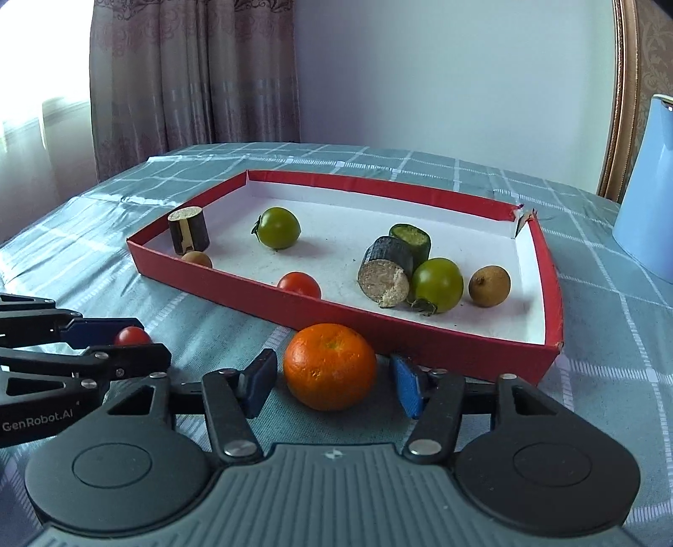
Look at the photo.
For the log: distance between the orange at <330, 366> and the red tray at <269, 290>? Report lengths in mm. Reply in plain English. -> I get 72 mm.
distance camera the point at <295, 128>
Report lengths in mm. Reply in plain English. -> Estimated at 1310 mm.
What's the straight distance from the curtain at <189, 76> over to the point at <446, 270>? Report lengths in mm. Reply in plain English. -> Around 1052 mm.
how far away is the point at <547, 367> from the camera in this shot
Report lengths in mm. Reply in plain English. -> Maybe 131 mm.
Which of the red tray at <269, 290> and the point at <171, 146> is at the front, depth-wise? Reply in plain English. -> The closer one is the red tray at <269, 290>.
Compare the depth of the orange at <330, 366> and the point at <440, 303>; which is closer to the camera? Reply in plain English. -> Pretty sure it's the orange at <330, 366>.
camera to the point at <568, 315> longer than camera to the curtain at <189, 76>? -> Nope
Between the point at <446, 270> and the point at <467, 91>, which is further from where the shot was taken? Reply in plain English. -> The point at <467, 91>, by depth.
